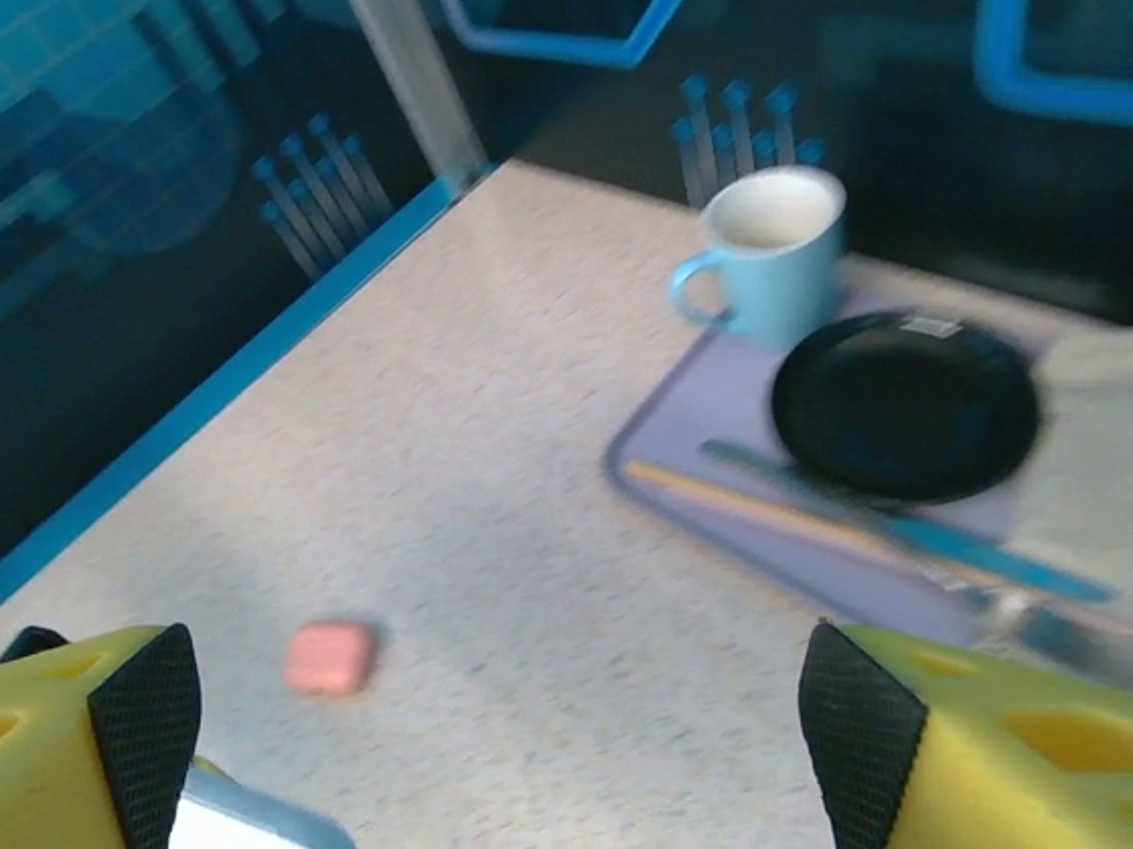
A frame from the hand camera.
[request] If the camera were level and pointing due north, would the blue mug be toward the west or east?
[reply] east
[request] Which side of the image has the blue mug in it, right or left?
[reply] right
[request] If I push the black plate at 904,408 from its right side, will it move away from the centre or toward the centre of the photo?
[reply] toward the centre
